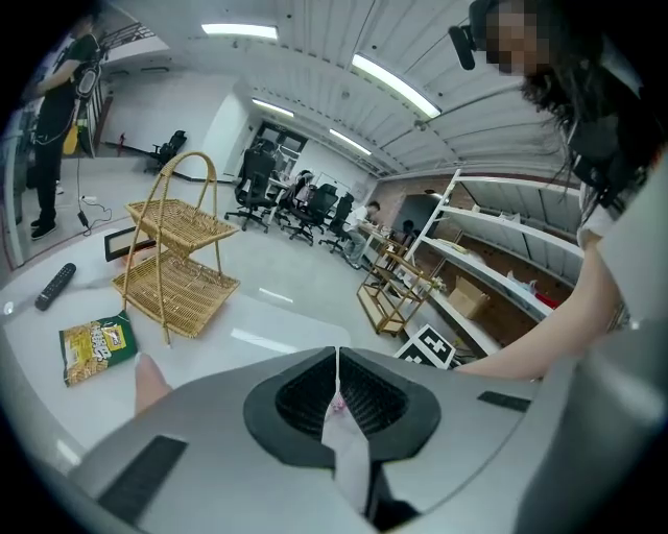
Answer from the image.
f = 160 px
The surface at (326,166): how much farther than the surface at (215,304)? (Unit: meters) Answer in a sentence. -> From the camera, the surface at (326,166) is more distant than the surface at (215,304) by 4.01 metres.
I want to know how far the surface at (333,145) is from the surface at (208,283). (Unit: meters) Answer in a sentence. -> The actual distance between the surface at (333,145) and the surface at (208,283) is close to 5.22 metres.
Find the real distance, not the image one, between the surface at (312,275) and the surface at (215,304). (Unit: meters) Answer in a sentence. -> From the surface at (312,275) to the surface at (215,304) it is 1.51 metres.
From the viewpoint of this shot, is the surface at (333,145) under 1.7 metres away? (Y/N) -> N.
How far does the surface at (327,189) lie from the point of view of this shot? (Unit: meters) Answer in a sentence. -> Measured from the camera, the surface at (327,189) is 2.69 metres away.
In this photo, does the surface at (208,283) lie less than 0.82 metres from the point the shot was taken from? (Y/N) -> Y.
Could you figure out which of the surface at (312,275) and the surface at (222,191) is farther away? Answer in a sentence. -> From the camera's viewpoint, the farther of the surface at (312,275) and the surface at (222,191) is the surface at (222,191).
